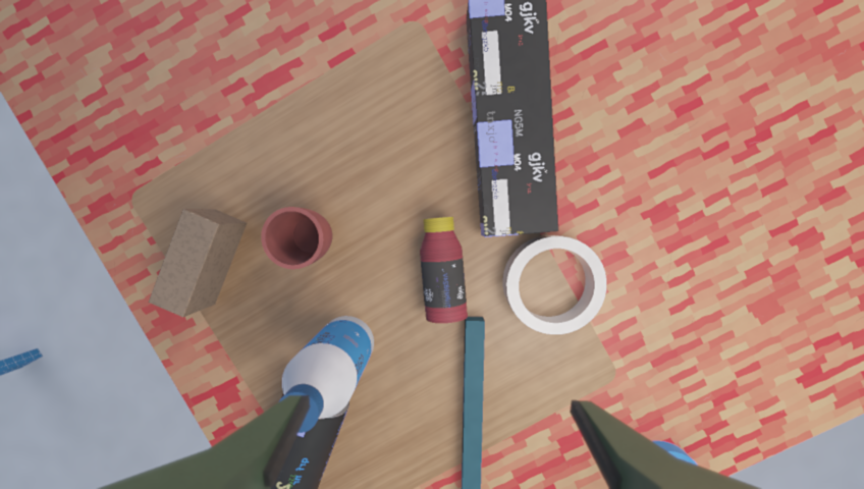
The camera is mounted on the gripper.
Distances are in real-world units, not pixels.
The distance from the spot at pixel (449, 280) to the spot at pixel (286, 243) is 170mm.
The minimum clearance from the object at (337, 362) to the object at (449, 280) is 63mm.
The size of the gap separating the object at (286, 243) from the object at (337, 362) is 64mm.
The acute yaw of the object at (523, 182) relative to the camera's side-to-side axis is 85 degrees.
